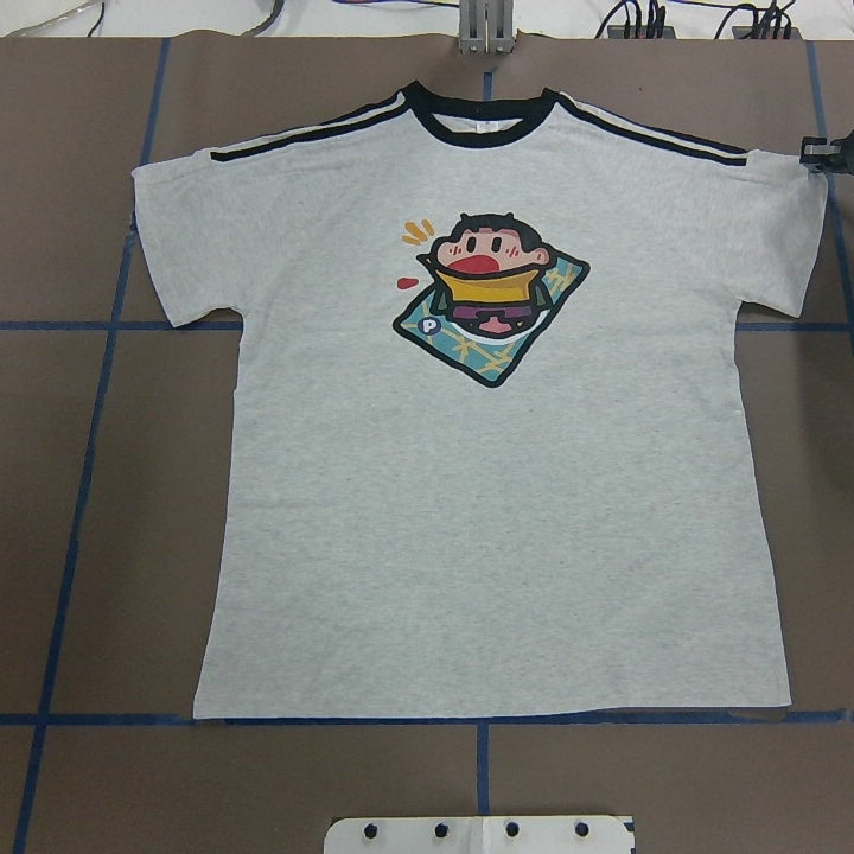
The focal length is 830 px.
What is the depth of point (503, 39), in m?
1.018
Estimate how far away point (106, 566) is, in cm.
79.8
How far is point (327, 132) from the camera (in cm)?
97.9
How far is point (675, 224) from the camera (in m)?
0.938
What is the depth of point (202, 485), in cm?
82.9
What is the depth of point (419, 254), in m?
0.929
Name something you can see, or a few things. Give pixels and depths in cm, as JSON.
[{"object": "grey cartoon print t-shirt", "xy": [490, 448], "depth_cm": 84.5}, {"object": "aluminium frame post", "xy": [484, 26], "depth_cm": 99.7}]
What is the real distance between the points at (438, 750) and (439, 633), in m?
0.102
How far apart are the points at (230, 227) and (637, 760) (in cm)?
70.2
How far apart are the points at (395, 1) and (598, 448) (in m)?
0.772
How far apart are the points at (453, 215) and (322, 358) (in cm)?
22.4
